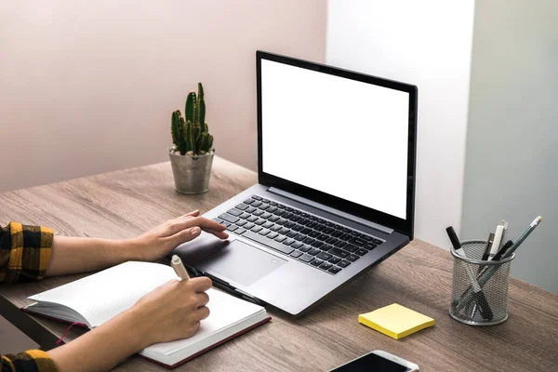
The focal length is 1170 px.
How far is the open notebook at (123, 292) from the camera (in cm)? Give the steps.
Edge pixels: (23, 307), (269, 318)
True size across the view ≈ 33.7 cm
Size in pixels = √((269 - 23)² + (318 - 307)²) = 246 px
Depth = focal length · true size / size in pixels = 1170 · 33.7 / 246 = 160.3 cm
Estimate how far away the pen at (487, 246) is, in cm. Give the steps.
Edge pixels: (492, 232), (484, 260)
True size across the view ≈ 4.1 cm
Size in pixels = √((492 - 484)² + (260 - 232)²) = 29 px
Depth = focal length · true size / size in pixels = 1170 · 4.1 / 29 = 165.4 cm
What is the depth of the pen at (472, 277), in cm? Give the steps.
Edge pixels: (447, 227), (489, 321)
True size across the view ≈ 14.1 cm
Size in pixels = √((489 - 447)² + (321 - 227)²) = 103 px
Depth = focal length · true size / size in pixels = 1170 · 14.1 / 103 = 160.2 cm
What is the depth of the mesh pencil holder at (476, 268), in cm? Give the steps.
Edge pixels: (482, 240), (482, 325)
True size across the view ≈ 11.7 cm
Size in pixels = 325 - 240 = 85 px
Depth = focal length · true size / size in pixels = 1170 · 11.7 / 85 = 161.0 cm
